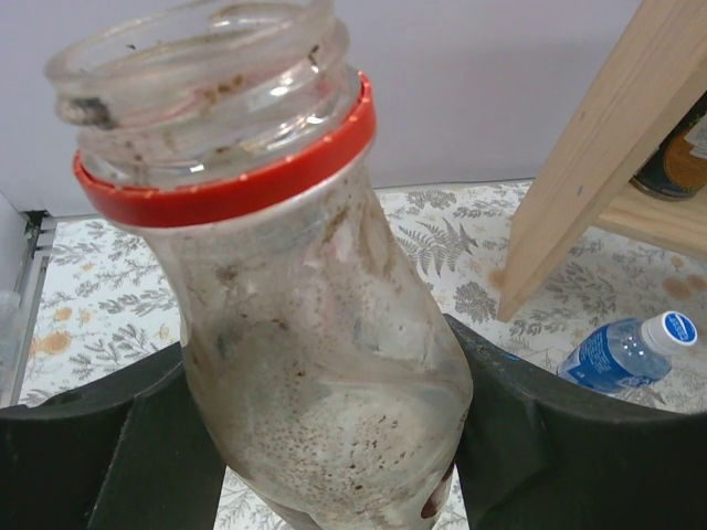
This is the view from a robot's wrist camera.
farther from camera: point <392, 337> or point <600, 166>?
point <600, 166>
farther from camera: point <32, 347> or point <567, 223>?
point <32, 347>
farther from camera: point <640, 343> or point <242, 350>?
point <640, 343>
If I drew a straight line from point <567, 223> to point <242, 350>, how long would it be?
42.1 centimeters
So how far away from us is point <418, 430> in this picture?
8.6 centimeters
